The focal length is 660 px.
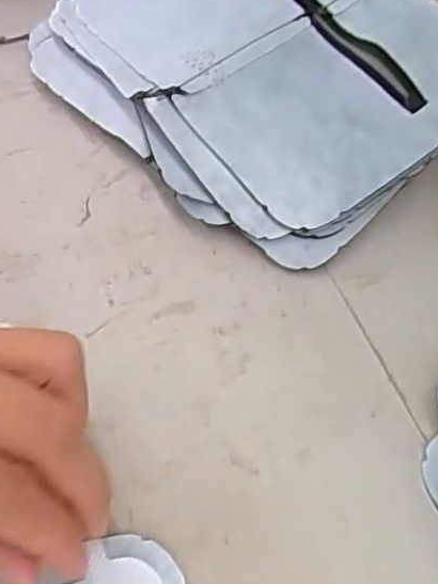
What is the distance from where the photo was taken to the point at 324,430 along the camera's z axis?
0.867 ft

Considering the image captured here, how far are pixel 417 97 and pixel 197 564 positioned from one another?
22.7cm

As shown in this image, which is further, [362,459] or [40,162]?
[40,162]

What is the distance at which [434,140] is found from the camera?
31.2 cm

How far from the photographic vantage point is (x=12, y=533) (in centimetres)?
19.2

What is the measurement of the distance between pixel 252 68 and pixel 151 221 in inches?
3.56

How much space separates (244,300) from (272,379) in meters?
0.038

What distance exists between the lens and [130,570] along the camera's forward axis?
0.227 meters

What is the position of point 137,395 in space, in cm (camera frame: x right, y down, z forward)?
(-3.2, 4.0, 26.1)

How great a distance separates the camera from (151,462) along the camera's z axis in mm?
249

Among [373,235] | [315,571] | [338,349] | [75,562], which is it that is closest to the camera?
[75,562]

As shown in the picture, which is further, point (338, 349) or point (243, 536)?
point (338, 349)

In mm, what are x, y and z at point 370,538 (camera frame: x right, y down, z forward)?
(52, 86, 246)

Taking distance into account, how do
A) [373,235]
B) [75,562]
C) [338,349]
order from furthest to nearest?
[373,235]
[338,349]
[75,562]

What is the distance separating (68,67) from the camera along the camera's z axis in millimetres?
337

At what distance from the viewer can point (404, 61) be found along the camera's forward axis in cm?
31.7

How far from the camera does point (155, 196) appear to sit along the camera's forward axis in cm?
31.6

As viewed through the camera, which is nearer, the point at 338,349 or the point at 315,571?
the point at 315,571

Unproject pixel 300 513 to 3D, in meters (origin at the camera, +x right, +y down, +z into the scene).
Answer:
(0.029, 0.078, 0.248)

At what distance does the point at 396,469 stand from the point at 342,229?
10.4 centimetres

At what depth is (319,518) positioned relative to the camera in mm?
247

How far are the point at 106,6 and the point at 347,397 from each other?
0.773 feet
